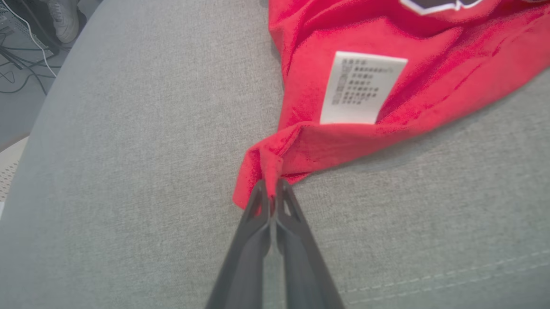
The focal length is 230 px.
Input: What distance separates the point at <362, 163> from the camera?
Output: Roughly 131 millimetres from the viewpoint.
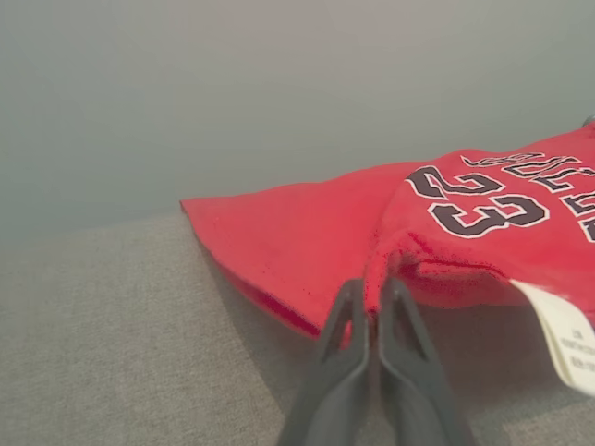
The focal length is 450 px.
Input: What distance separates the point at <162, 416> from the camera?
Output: Roughly 199 millimetres from the viewpoint.
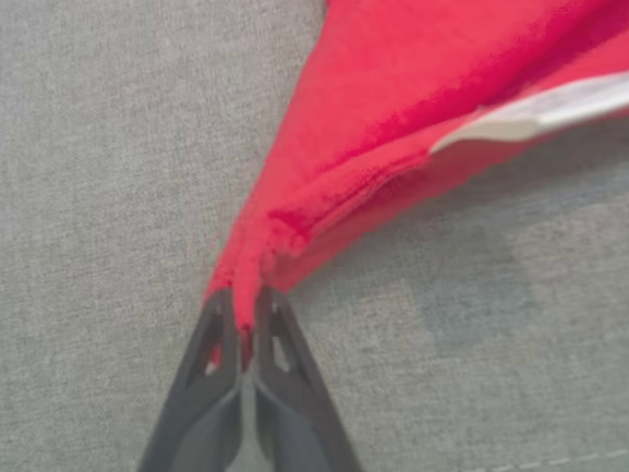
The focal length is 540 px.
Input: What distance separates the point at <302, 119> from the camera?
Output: Roughly 126 millimetres from the viewpoint.
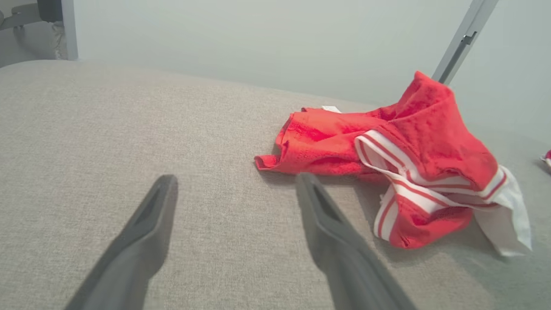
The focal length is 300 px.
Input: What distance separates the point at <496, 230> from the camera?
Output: Roughly 288 millimetres from the viewpoint.
